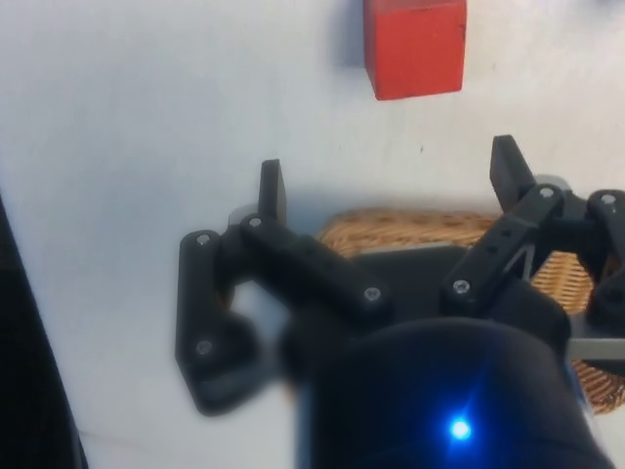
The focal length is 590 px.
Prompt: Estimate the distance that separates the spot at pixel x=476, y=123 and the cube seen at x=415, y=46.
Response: 105 mm

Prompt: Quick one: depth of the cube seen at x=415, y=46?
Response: 319 mm

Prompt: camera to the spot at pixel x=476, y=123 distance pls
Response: 405 mm

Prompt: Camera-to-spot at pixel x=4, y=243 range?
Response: 445 mm

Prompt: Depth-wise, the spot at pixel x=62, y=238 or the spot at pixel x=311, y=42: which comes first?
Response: The spot at pixel x=311, y=42

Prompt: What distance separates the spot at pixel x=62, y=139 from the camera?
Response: 397 mm

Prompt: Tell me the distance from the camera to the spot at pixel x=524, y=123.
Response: 407 mm

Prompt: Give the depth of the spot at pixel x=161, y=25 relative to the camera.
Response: 355 mm

